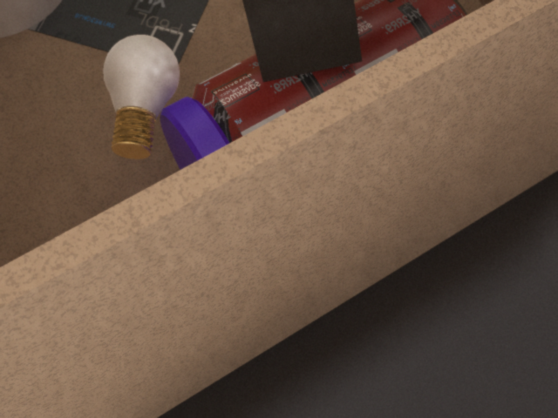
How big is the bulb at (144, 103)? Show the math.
Real size ≈ 5.0 cm
Edges: (137, 35), (150, 154)
Apparent size = √((150 - 137)² + (154 - 35)²) = 120 px
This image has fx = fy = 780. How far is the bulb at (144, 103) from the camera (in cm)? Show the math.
Distance = focal length × real size / apparent size = 780 × 5.0 / 120 = 32.5 cm
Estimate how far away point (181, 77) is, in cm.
39.9
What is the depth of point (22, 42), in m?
0.408
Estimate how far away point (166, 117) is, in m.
0.324
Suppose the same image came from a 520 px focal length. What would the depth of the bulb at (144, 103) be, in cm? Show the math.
Distance = focal length × real size / apparent size = 520 × 5.0 / 120 = 21.7 cm
